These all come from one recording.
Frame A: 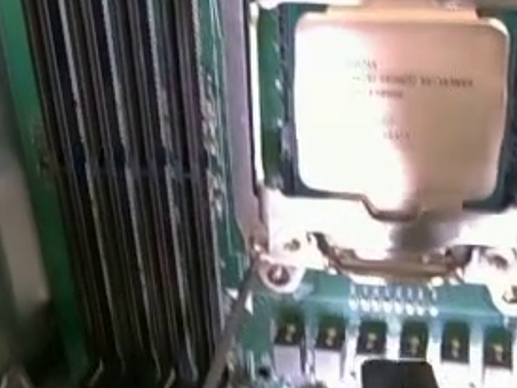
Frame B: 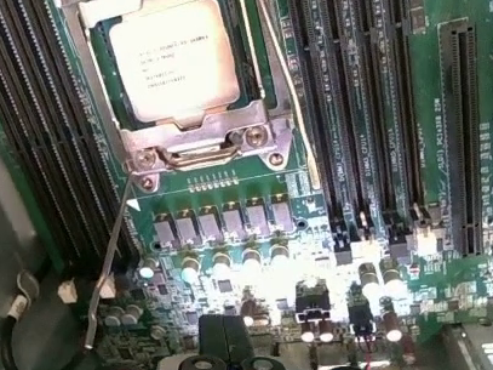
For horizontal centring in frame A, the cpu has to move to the left.
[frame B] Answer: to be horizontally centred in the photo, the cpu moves right.
